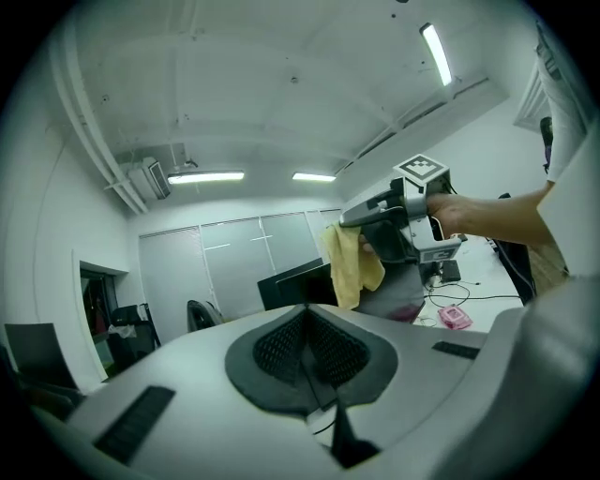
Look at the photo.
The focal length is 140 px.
(1) Please verify whether the lens is less than 3 meters from the point at column 218, row 176. Answer yes or no.
Solution: yes
(2) Estimate the distance that separates the point at column 218, row 176 and the point at column 411, row 130. (Unit: metres)
Solution: 4.36 meters
(3) The point at column 199, row 253 or the point at column 206, row 177, which one's closer?
Solution: the point at column 206, row 177
